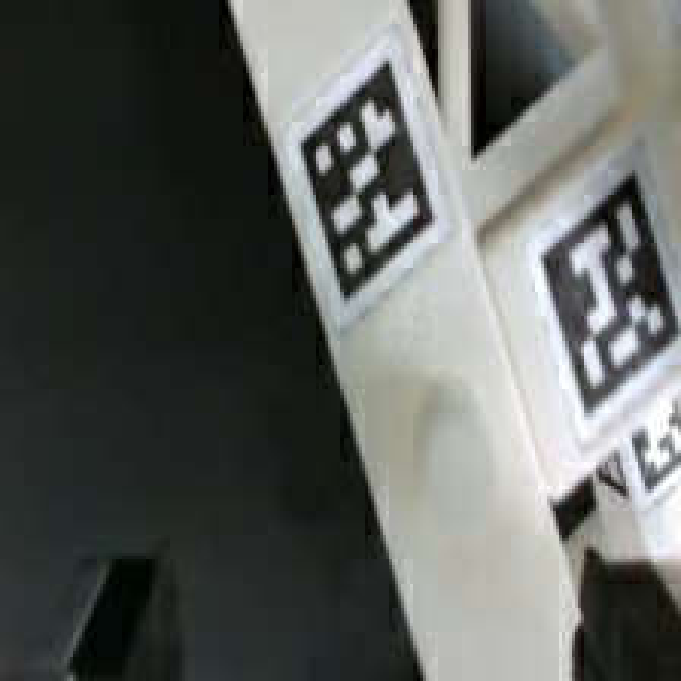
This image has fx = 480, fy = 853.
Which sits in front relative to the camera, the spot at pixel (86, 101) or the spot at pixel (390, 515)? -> I'd say the spot at pixel (390, 515).
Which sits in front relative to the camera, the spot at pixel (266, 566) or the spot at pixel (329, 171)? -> I'd say the spot at pixel (329, 171).
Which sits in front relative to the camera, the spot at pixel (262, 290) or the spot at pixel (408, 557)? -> I'd say the spot at pixel (408, 557).
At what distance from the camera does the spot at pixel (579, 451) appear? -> Somewhere near 98 millimeters.
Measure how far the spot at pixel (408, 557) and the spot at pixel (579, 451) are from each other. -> I get 37 millimeters.
